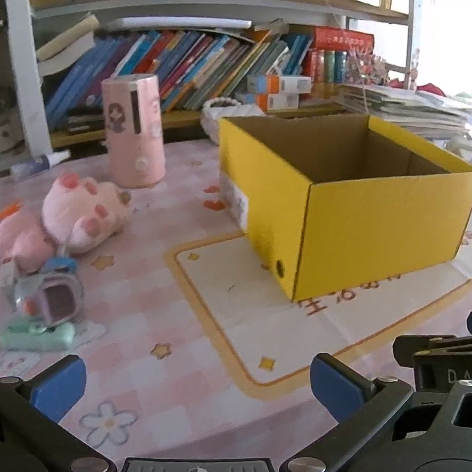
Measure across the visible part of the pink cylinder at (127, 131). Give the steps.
Physical span ≈ 8.3 cm
Opposite edges: (105, 133), (162, 129)
Span in the image = √((162 - 105)² + (133 - 129)²) = 57 px
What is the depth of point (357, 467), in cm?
5.6
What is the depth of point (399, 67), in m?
0.81
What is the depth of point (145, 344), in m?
0.30
